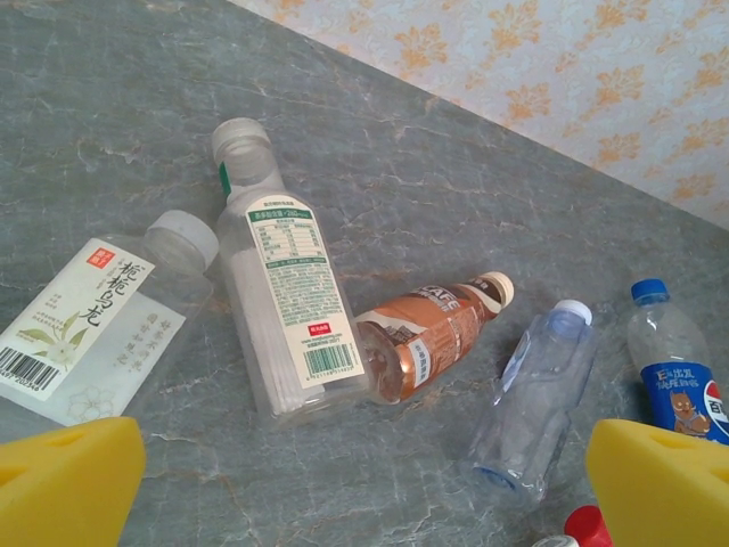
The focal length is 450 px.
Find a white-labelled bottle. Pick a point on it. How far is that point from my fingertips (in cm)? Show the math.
Where the fingertips would meet: at (364, 440), depth ~ 9.4 cm
White-labelled bottle: at (300, 342), depth ~ 23.2 cm
Ahead = object depth - fingertip depth = 23.2 - 9.4 = 13.8 cm
Right of the fingertips ~ -3.2 cm
Down from the fingertips ~ 0.0 cm
Total distance = sqrt(ahead**2 + right**2 + down**2) = sqrt(13.8**2 + (-3.2)**2 + 0.0**2) = 14.2 cm
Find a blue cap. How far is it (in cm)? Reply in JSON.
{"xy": [646, 287], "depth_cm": 44.9}
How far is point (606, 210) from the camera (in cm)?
55.0
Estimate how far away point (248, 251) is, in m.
0.252
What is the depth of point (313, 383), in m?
0.225
